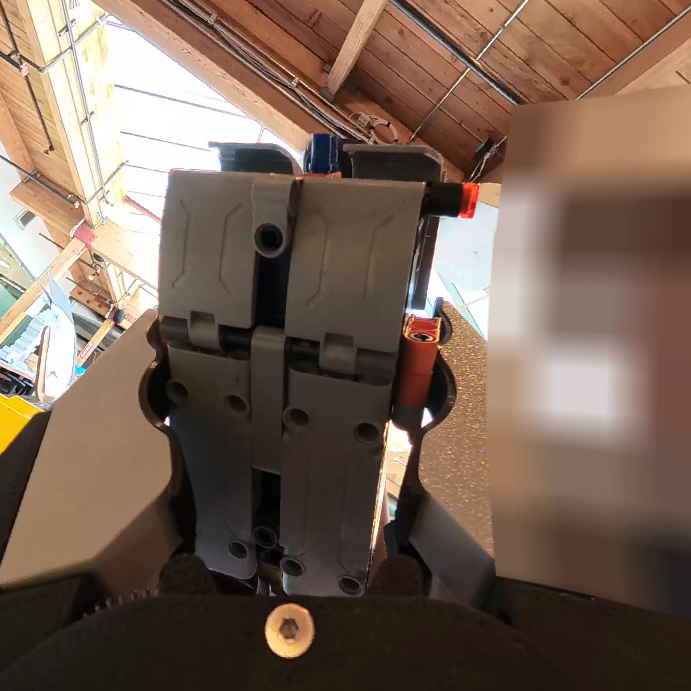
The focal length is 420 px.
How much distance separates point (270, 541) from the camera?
116 millimetres

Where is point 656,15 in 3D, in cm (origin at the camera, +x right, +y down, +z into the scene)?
(138.6, -148.8, 202.0)

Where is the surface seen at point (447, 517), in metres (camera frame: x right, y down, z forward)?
(0.016, 0.027, 0.069)

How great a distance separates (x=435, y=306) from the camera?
131 millimetres

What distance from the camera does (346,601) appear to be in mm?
54

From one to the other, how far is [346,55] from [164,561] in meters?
2.91

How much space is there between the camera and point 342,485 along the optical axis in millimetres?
103

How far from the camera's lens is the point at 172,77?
4.29 meters

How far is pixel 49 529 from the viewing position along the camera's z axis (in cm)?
6.1

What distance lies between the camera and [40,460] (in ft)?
0.24

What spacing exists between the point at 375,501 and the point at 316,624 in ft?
0.17

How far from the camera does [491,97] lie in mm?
2601

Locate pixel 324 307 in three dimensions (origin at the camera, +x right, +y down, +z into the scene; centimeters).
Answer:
(-0.5, -0.8, 9.1)

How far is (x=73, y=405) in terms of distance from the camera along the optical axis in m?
0.08
